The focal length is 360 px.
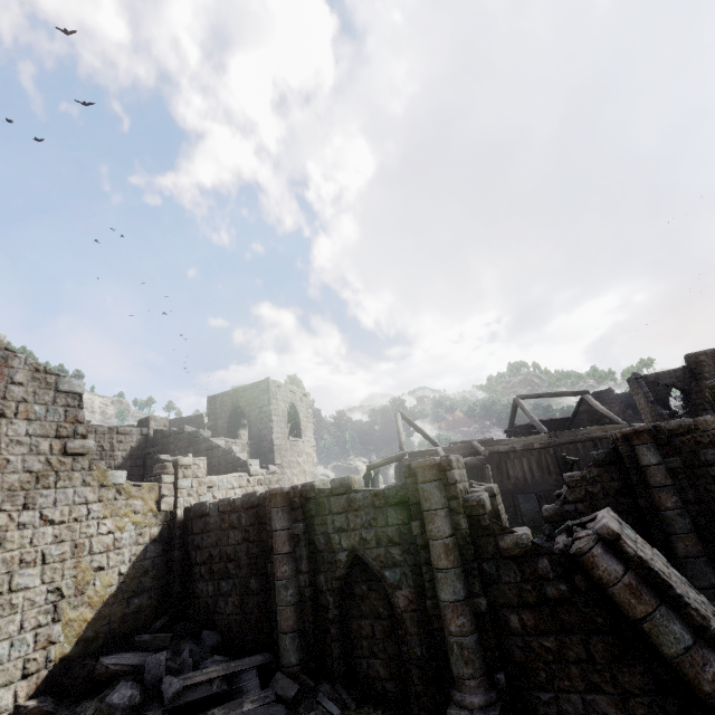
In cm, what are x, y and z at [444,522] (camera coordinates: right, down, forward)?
(201, 383, 831)

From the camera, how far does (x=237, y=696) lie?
27.7 feet

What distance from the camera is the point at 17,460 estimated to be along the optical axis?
31.4 ft

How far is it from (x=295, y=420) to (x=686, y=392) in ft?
108

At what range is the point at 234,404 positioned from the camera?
27.4 metres

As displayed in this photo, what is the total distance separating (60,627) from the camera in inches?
368

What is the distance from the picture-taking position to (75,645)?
9484 millimetres

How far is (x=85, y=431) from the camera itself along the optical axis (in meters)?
11.2

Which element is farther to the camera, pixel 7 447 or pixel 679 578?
pixel 7 447

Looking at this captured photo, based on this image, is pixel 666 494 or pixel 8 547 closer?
pixel 8 547

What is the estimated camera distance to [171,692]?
27.4 ft

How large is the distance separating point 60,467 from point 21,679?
16.0ft

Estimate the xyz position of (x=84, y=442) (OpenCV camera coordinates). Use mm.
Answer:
(-8411, 2632, 11008)

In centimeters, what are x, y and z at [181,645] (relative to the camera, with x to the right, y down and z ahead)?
(-502, 821, 1020)

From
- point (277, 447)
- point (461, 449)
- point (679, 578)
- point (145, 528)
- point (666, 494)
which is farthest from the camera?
point (277, 447)

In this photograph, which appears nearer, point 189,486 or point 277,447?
point 189,486

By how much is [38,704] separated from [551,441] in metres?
23.9

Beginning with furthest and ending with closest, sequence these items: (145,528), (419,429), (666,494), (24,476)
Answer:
(419,429) > (145,528) > (666,494) > (24,476)

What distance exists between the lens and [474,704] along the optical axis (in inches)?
277

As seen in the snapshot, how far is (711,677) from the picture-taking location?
5832 millimetres

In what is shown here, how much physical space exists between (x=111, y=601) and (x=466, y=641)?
395 inches

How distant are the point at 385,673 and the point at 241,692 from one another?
3.48m

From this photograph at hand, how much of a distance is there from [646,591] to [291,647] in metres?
8.14
